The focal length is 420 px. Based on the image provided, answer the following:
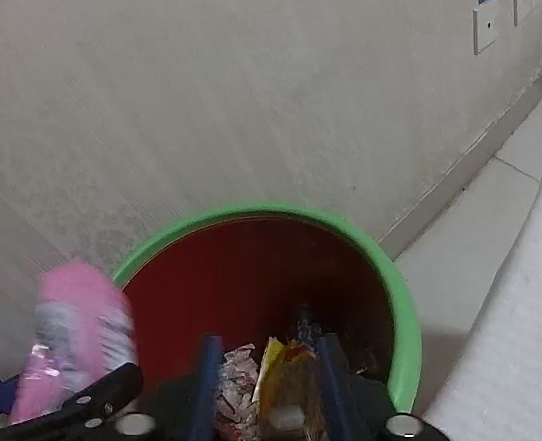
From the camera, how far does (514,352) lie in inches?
8.64

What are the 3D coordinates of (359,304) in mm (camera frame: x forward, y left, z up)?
(319, -70, -66)

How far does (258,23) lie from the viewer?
0.382 metres

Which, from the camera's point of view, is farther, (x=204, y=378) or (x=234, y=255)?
(x=234, y=255)

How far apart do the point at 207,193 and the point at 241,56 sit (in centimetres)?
15.2

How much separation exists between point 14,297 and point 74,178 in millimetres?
141

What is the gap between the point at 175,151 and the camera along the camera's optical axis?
40.2 cm

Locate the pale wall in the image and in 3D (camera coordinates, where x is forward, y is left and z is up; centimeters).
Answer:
(130, 25), at (30.9, 11.7, 16.5)

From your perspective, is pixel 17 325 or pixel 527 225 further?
pixel 17 325

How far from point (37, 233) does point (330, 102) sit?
361 mm

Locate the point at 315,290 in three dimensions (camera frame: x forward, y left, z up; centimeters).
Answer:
(37.8, -4.1, -6.4)

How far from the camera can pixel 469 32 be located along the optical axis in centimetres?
59.8

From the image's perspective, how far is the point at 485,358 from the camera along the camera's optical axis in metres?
0.224

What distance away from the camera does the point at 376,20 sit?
1.541ft

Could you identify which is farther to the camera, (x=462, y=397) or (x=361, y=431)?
(x=462, y=397)

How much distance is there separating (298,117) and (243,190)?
0.349 feet

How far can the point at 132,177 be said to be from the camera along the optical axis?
386 millimetres

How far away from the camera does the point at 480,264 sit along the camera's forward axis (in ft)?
2.375
